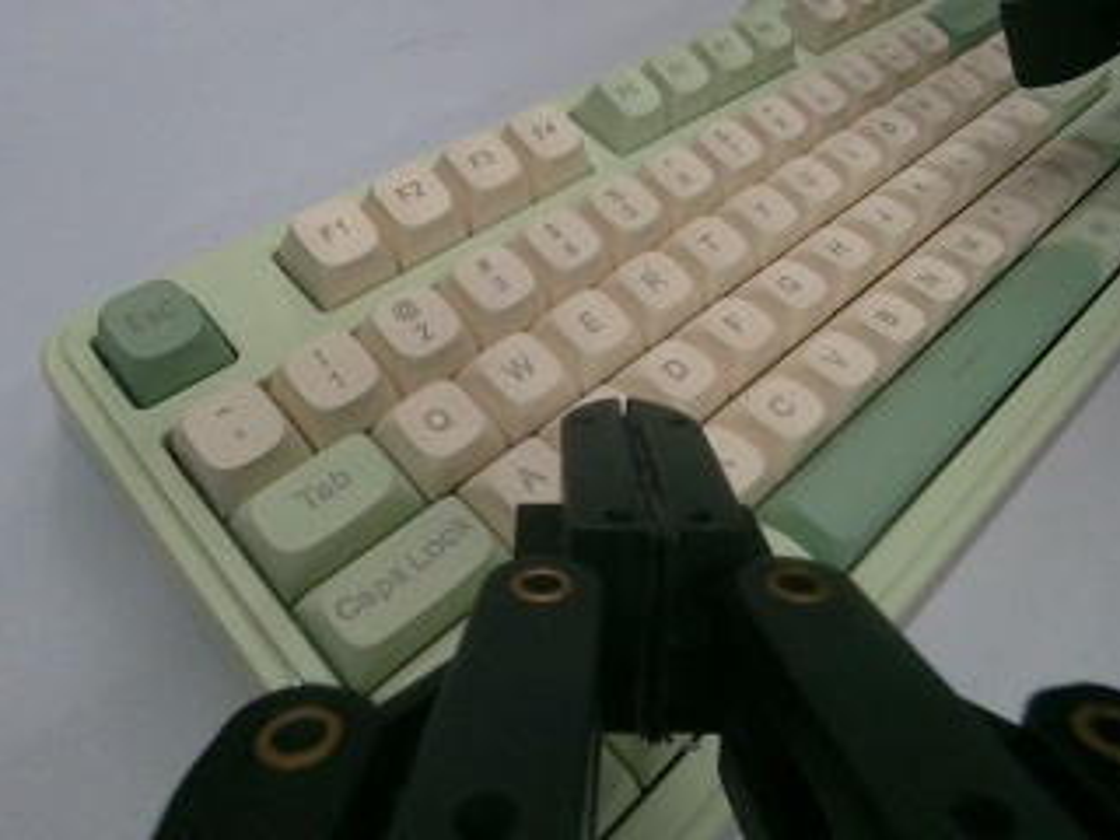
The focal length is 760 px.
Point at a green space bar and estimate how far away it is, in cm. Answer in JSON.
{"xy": [845, 498], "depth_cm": 13.6}
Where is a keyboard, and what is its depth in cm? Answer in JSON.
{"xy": [834, 243], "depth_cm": 17.4}
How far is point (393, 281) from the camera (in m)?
0.16
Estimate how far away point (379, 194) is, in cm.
15.7
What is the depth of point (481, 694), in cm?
5.5
